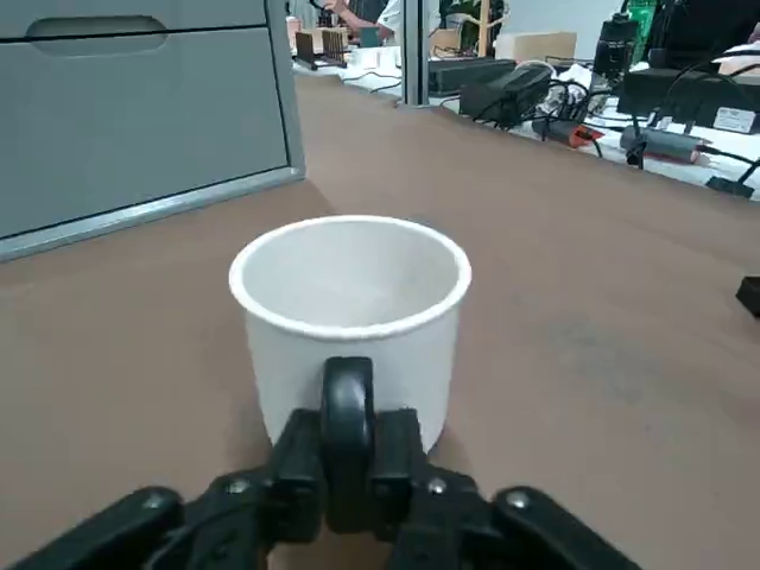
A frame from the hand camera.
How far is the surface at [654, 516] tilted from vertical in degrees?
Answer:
90 deg
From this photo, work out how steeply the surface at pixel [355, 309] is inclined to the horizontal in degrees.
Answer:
74 deg
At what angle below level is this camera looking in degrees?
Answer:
31 deg
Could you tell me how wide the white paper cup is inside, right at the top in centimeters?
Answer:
8.8 cm
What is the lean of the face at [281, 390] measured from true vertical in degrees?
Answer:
3 deg
